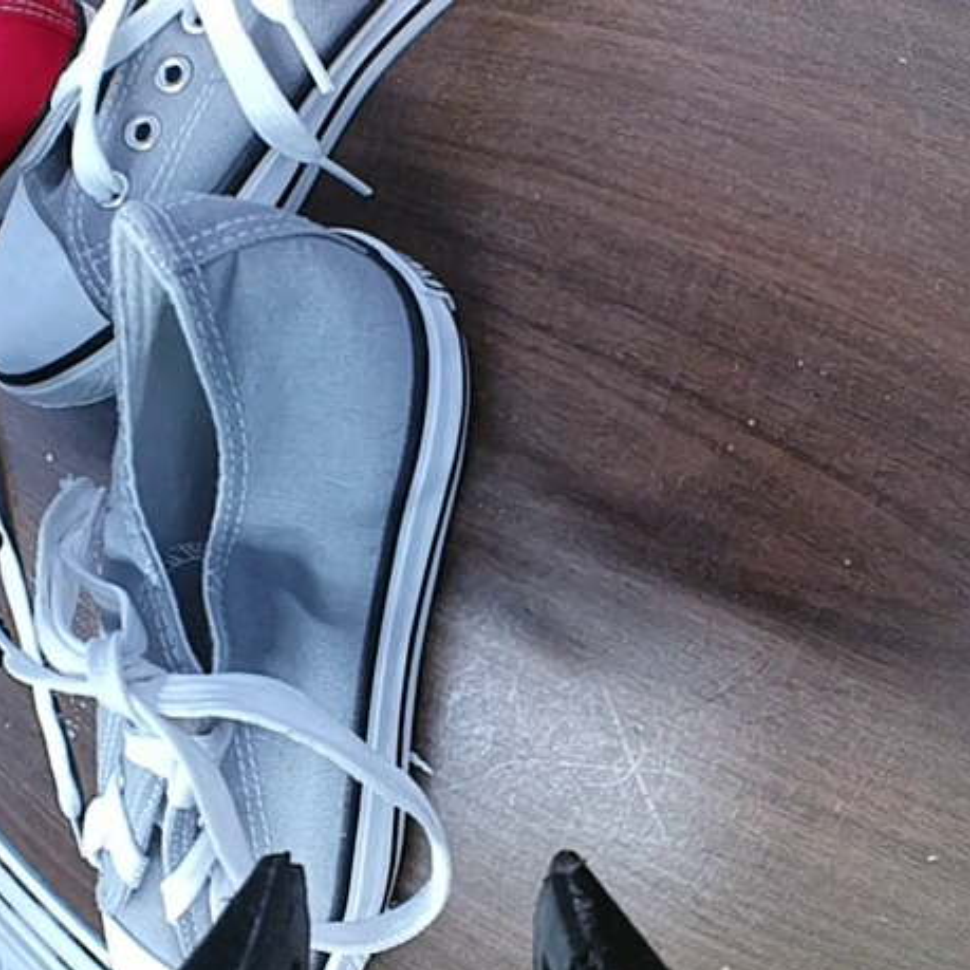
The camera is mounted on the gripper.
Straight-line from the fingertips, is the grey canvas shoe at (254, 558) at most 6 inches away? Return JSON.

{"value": true}

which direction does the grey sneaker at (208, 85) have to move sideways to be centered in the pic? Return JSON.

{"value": "right"}

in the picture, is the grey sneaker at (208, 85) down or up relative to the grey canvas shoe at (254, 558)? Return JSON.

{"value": "up"}

